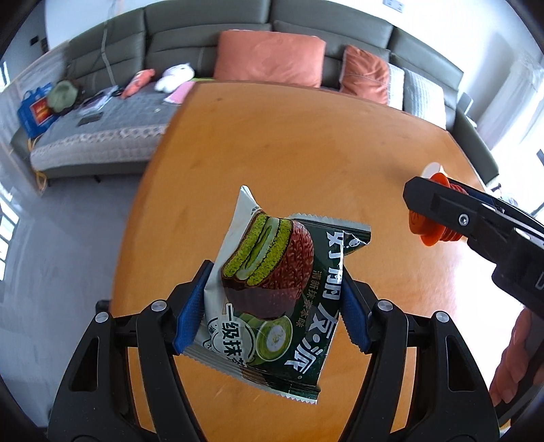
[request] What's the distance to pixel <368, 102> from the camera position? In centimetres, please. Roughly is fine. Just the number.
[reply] 42
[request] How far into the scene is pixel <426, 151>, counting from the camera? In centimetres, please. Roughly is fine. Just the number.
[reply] 36
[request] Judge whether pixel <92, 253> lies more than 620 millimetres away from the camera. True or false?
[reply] true
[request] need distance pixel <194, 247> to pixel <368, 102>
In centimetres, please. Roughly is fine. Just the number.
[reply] 49
